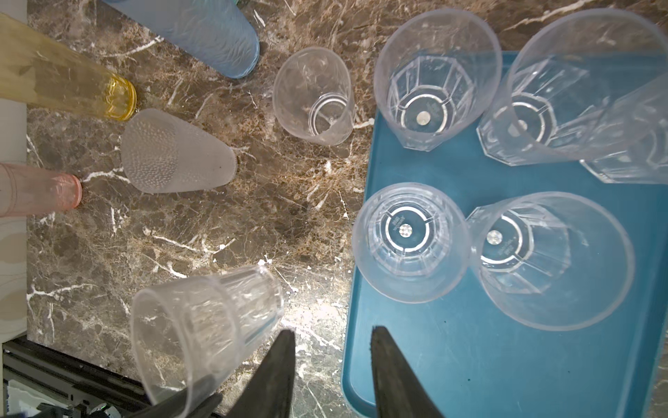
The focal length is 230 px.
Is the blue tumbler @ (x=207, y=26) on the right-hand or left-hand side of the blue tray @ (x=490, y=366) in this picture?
left
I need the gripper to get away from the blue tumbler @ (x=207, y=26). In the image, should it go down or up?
down
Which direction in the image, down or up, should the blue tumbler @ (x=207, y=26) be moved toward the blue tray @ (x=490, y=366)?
down
